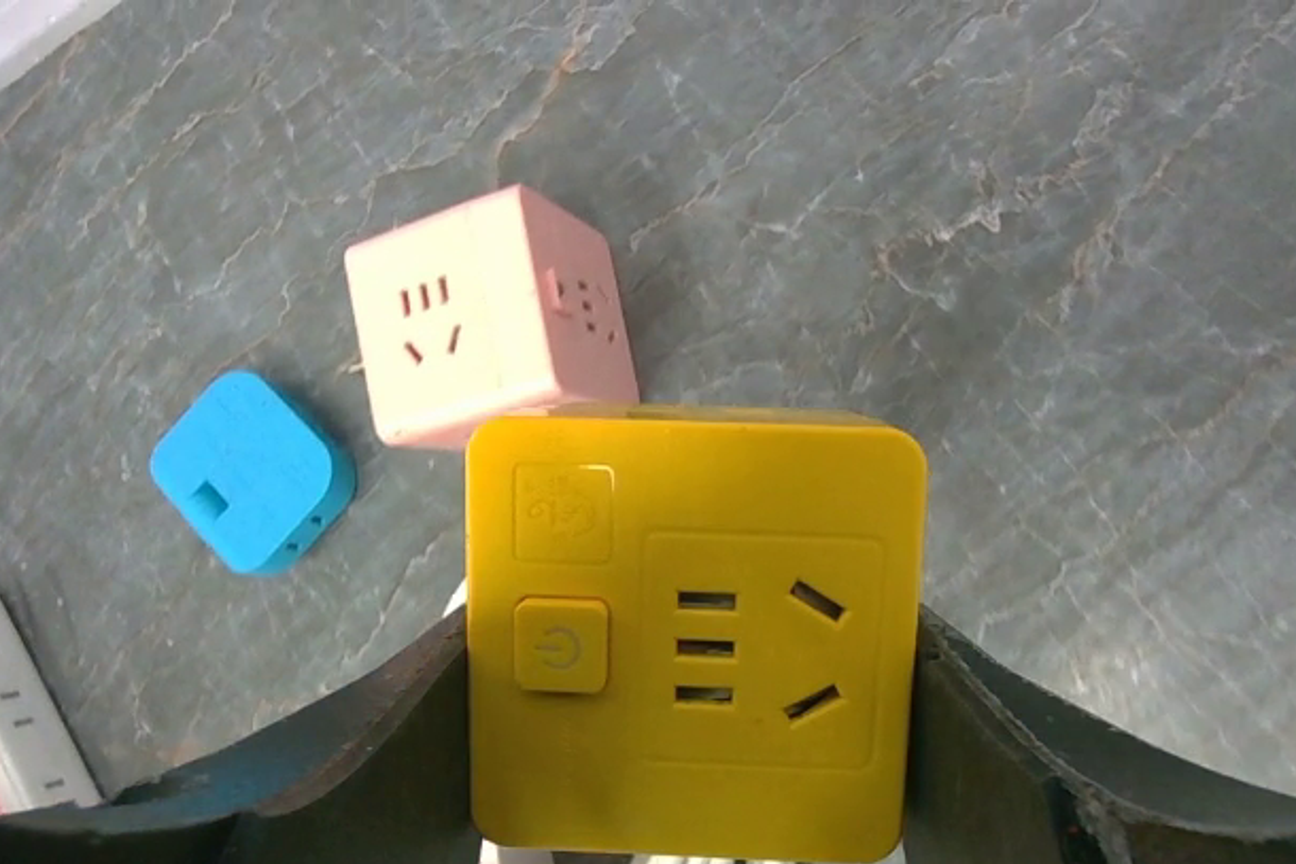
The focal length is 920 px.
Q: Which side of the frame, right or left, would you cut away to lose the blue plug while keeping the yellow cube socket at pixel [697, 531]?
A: left
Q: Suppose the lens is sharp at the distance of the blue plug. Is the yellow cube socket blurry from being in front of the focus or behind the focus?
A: in front of the focus
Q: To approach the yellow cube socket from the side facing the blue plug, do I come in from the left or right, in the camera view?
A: left
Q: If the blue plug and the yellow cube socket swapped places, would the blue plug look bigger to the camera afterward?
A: yes
